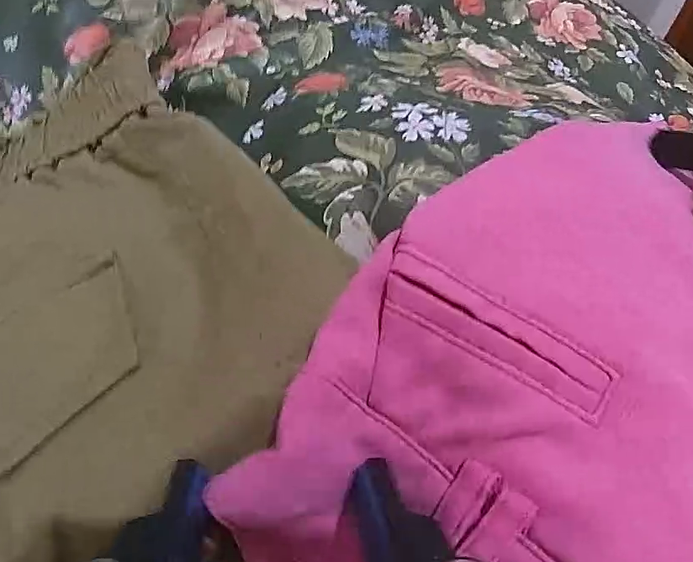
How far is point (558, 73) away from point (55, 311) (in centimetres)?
31.7

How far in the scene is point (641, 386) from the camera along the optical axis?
0.097 metres

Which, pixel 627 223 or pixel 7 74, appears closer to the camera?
pixel 627 223

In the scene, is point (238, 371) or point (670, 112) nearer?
point (238, 371)

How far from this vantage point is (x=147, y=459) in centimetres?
12.2

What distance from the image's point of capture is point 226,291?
13.5cm

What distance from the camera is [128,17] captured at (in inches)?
9.82

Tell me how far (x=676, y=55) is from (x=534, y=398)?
1.429 ft

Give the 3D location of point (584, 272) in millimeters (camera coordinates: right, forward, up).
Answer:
(55, 111, 3)

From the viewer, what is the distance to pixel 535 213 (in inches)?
4.69

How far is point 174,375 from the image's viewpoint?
0.130 metres

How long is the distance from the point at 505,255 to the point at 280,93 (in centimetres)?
13.8

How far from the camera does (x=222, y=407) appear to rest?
0.123m

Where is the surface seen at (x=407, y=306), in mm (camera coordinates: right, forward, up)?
(13, 109, -5)

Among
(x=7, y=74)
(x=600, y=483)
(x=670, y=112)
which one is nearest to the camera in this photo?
(x=600, y=483)

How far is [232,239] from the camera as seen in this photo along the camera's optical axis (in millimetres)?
142

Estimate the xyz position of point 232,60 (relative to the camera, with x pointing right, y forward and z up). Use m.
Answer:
(-0.059, 0.261, 0.123)

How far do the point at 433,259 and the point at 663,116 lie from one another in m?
0.287

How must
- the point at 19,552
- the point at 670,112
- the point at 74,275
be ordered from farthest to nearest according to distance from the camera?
the point at 670,112, the point at 74,275, the point at 19,552

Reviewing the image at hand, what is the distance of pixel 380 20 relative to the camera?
298mm

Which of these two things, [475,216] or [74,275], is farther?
[74,275]

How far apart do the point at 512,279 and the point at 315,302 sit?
1.84 inches

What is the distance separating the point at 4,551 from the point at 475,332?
5.72 inches
